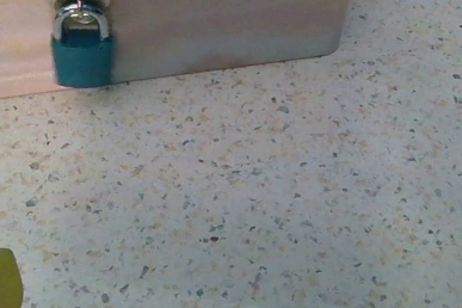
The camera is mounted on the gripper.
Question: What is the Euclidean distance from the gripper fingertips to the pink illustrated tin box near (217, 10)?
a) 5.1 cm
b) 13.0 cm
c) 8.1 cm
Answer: b)

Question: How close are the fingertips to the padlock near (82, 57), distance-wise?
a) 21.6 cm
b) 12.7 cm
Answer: b)

